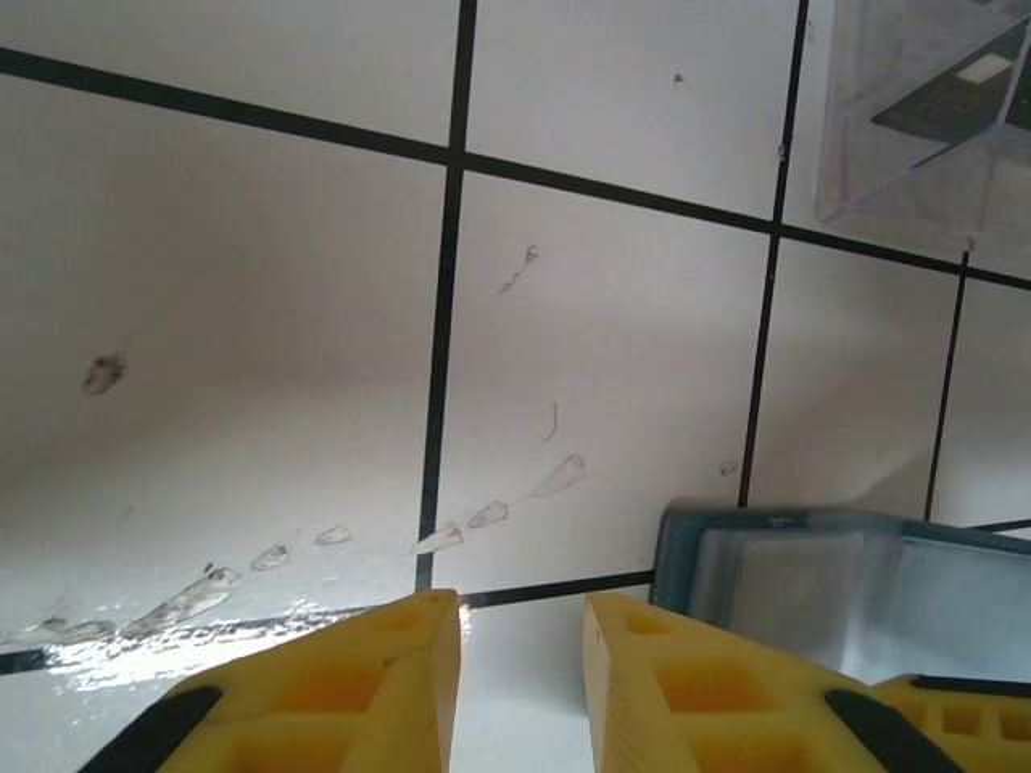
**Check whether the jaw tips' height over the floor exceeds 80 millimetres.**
No.

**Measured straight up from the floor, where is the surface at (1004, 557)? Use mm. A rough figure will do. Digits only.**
24

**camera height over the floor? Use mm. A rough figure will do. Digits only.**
131

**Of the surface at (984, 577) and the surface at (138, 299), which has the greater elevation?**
surface at (984, 577)

